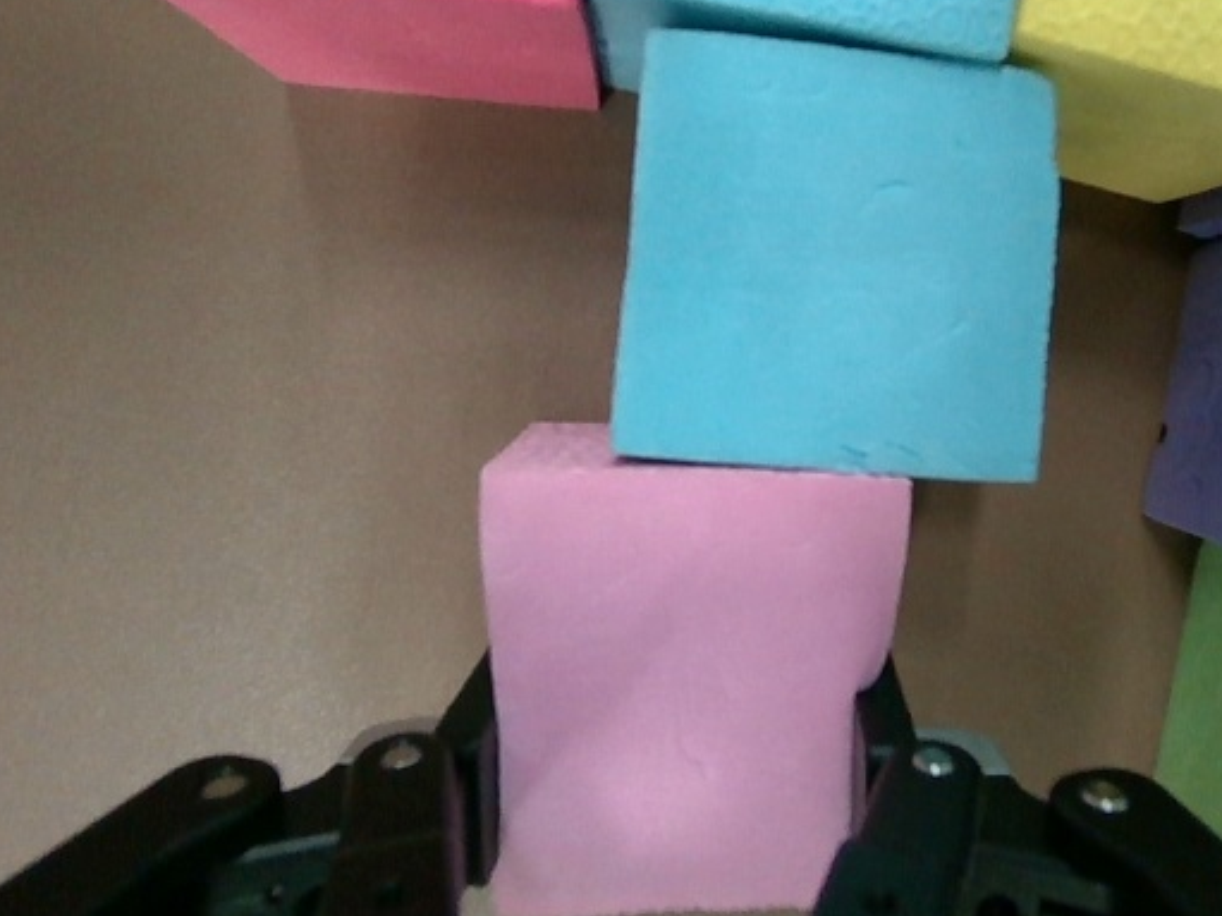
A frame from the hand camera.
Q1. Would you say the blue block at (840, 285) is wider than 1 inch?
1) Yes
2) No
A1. 1)

